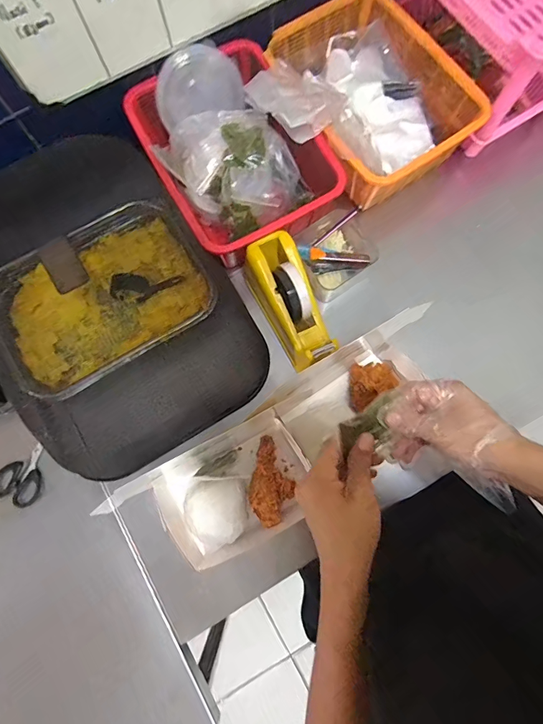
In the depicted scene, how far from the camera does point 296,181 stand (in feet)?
1.93

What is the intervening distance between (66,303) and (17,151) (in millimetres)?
208

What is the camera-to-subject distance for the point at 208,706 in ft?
1.66

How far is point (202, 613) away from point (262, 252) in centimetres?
50.1

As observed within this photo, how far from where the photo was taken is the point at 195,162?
56.3cm

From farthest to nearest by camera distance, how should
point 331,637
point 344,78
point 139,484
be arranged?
point 344,78, point 139,484, point 331,637

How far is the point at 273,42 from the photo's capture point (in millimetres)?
577

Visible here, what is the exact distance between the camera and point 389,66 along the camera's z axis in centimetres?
63.4

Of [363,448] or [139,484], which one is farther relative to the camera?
[139,484]

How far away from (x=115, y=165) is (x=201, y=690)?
739mm

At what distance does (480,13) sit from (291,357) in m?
0.53

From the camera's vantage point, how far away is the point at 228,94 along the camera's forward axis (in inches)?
24.18

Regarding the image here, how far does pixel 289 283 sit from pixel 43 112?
40.0cm

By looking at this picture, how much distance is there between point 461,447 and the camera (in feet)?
1.19

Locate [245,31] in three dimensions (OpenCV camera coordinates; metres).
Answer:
(-0.039, -0.488, 0.577)

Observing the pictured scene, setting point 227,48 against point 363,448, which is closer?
point 363,448

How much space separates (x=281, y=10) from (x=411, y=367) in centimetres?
55.8

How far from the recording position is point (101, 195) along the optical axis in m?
0.59

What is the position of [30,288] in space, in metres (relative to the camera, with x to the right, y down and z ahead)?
(-0.353, -0.107, 0.572)

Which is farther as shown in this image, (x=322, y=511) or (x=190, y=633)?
(x=190, y=633)

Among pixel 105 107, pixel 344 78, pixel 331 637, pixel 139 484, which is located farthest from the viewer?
pixel 344 78

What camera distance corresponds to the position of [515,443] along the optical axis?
358mm

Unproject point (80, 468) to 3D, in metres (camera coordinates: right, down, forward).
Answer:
(-0.264, 0.147, 0.541)
